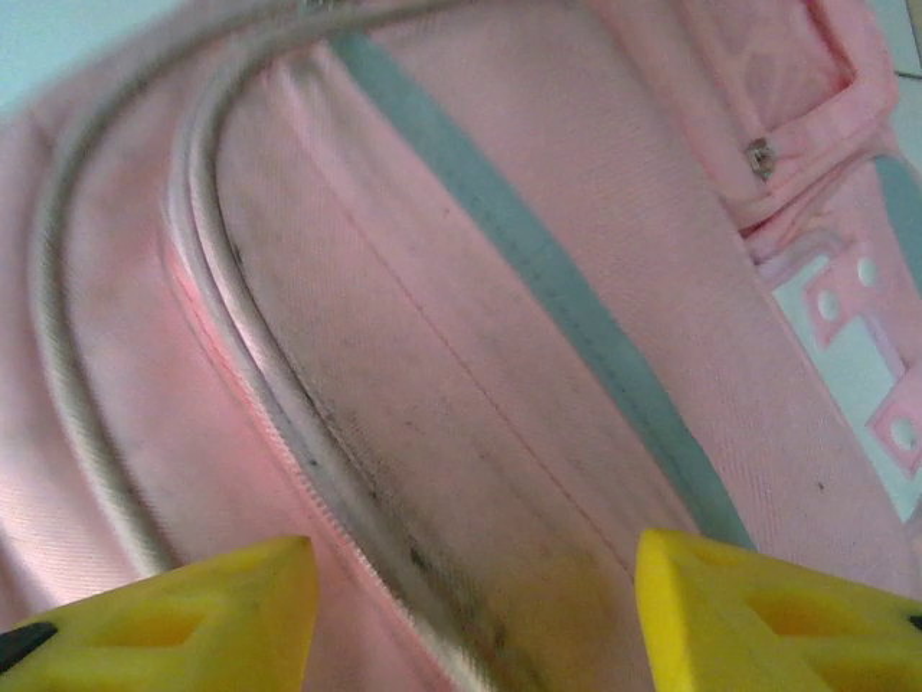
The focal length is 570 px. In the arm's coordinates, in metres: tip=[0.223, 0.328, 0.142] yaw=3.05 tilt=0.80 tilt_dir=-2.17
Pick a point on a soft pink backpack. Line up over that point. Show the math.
Soft pink backpack: pixel (293, 231)
Where the gripper would land: (426, 549)
Offset right in the image ≈ -0.028 m
Offset up in the image ≈ 0.064 m
Image right, in the arm's axes = (cos(yaw), sin(yaw)) = (cos(3.05), sin(3.05)) = (-0.996, 0.091)
Image up, in the arm's axes = (-sin(yaw), cos(yaw)) = (-0.091, -0.996)
Move = offset right · image right + offset up · image up = -0.028 · (-0.996, 0.091) + 0.064 · (-0.091, -0.996) = (0.022, -0.066) m
Target = tip + move = (0.223, 0.328) + (0.022, -0.066) = (0.245, 0.262) m
Length of the move = √(0.022² + (-0.066)²) = 0.070 m
Lined up before the move (within 0.02 m)? 0.070 ≥ 0.02, so no
